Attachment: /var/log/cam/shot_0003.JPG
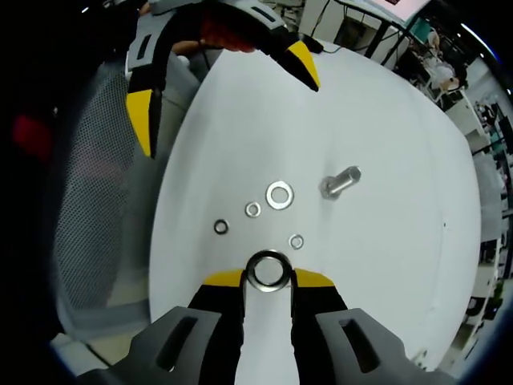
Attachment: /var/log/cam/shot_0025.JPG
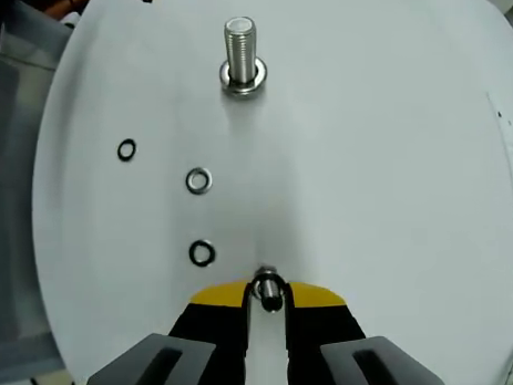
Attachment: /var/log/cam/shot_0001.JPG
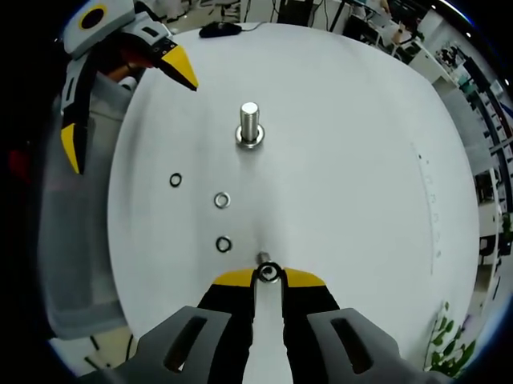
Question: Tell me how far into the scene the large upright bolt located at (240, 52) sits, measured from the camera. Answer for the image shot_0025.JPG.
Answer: roughly 12 centimetres

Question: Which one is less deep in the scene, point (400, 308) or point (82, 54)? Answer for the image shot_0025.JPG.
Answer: point (400, 308)

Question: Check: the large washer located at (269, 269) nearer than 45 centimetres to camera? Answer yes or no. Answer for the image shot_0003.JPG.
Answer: yes

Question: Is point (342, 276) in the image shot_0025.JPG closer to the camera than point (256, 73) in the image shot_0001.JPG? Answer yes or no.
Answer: yes

